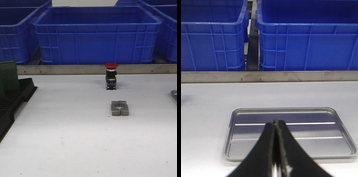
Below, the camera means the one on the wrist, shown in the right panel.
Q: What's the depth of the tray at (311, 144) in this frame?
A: About 0.360 m.
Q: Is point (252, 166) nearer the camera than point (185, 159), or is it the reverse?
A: The closer one is point (252, 166).
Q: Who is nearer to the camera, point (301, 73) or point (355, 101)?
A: Point (355, 101).
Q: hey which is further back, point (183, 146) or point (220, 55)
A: The more distant is point (220, 55).
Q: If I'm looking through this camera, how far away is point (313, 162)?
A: 0.073 m, roughly.
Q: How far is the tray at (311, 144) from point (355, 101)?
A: I'd say 0.210 m.
